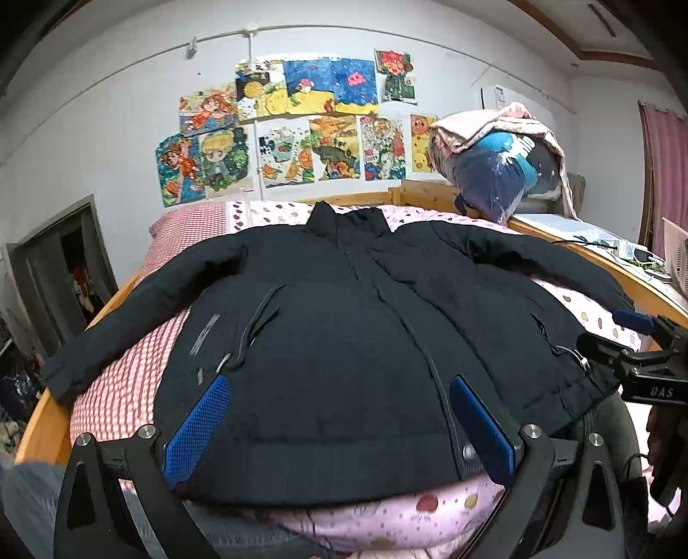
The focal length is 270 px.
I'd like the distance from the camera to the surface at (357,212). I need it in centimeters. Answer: approx. 75cm
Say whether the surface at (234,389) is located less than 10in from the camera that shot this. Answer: yep
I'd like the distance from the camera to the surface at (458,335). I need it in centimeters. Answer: approx. 25cm
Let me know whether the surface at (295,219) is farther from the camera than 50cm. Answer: yep
